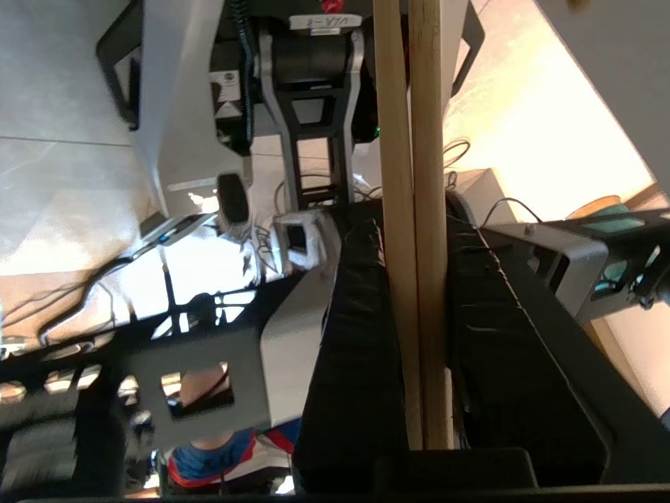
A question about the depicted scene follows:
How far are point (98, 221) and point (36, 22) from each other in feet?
2.002

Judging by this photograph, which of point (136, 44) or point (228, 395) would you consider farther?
point (136, 44)

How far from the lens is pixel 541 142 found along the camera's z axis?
1457 millimetres

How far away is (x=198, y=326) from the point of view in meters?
0.356

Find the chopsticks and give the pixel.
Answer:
(412,209)

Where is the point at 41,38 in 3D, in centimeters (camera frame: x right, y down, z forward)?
(-49.0, -35.7, 79.6)

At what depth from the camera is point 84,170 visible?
43.40 inches

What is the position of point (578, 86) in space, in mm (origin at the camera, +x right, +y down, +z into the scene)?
(700, -476, 1250)

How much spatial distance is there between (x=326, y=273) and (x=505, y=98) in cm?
106.3

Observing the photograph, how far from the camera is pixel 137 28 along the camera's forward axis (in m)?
0.582

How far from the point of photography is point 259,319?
0.360 meters

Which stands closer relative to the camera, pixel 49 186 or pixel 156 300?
pixel 49 186

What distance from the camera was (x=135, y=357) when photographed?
0.340m

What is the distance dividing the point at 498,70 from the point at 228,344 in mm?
1052

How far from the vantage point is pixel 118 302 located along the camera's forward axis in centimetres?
168.1

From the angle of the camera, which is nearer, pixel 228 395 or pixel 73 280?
pixel 228 395

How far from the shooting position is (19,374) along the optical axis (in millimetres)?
327

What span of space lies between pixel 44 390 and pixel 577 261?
46.1 centimetres
